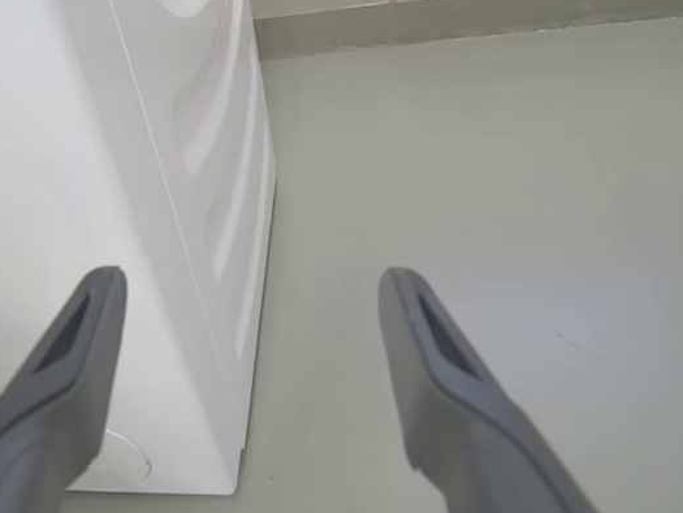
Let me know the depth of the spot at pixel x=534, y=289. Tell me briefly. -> 62.7 cm or so.
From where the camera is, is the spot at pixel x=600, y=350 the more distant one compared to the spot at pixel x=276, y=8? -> no
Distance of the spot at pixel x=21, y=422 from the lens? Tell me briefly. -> I'd estimate 7.0 cm.
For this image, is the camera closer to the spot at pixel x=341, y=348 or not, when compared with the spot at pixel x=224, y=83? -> no
